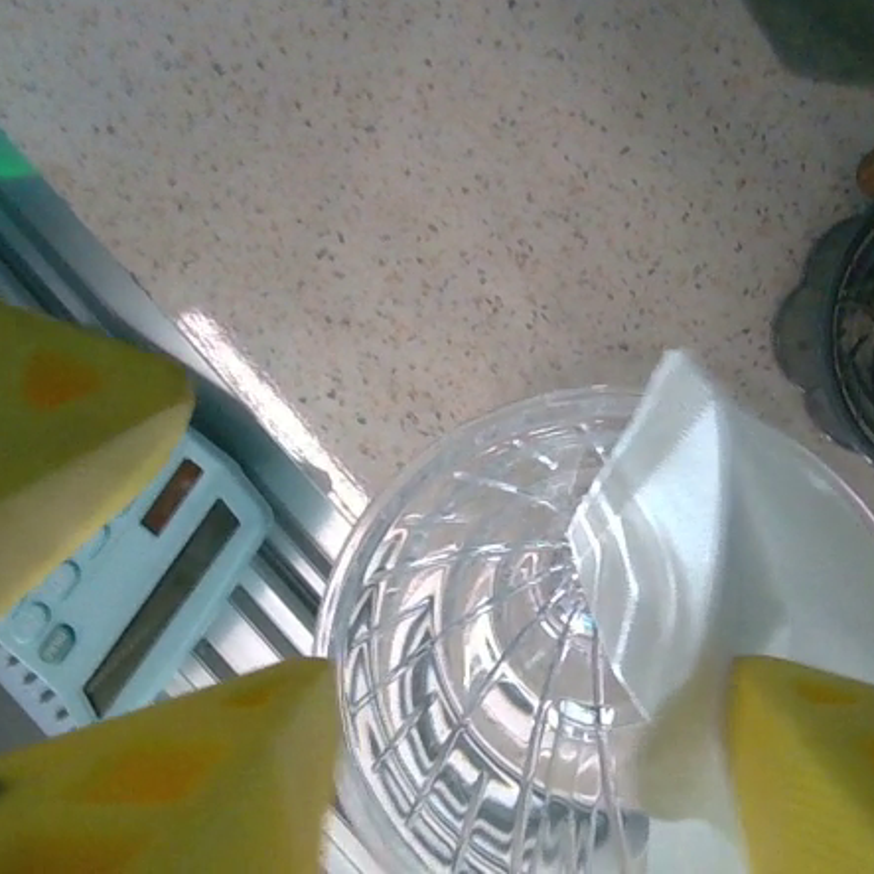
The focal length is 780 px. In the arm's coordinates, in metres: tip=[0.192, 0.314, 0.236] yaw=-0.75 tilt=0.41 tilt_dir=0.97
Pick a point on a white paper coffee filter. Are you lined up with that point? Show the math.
White paper coffee filter: pixel (754, 559)
Going straight down, the gripper lands at: (564, 465)
Gap right in the picture ≈ 0.034 m
Gap up in the picture ≈ 0.009 m, after correcting for the viewing angle (in raw pixels, the point is below the landing spot)
Picture right, in the arm's axes = (cos(yaw), sin(yaw)) = (cos(-0.75), sin(-0.75)) = (0.732, -0.682)
Picture up, in the arm's axes = (-sin(yaw), cos(yaw)) = (0.682, 0.732)
Move = gap right × picture right + gap up × picture up = 0.034 × (0.732, -0.682) + 0.009 × (0.682, 0.732) = (0.031, -0.017) m
New position = tip + move = (0.192, 0.314) + (0.031, -0.017) = (0.223, 0.297) m
Length of the move = √(0.031² + (-0.017)²) = 0.035 m
Lined up (within 0.02 m)? 0.035 ≥ 0.02, so no
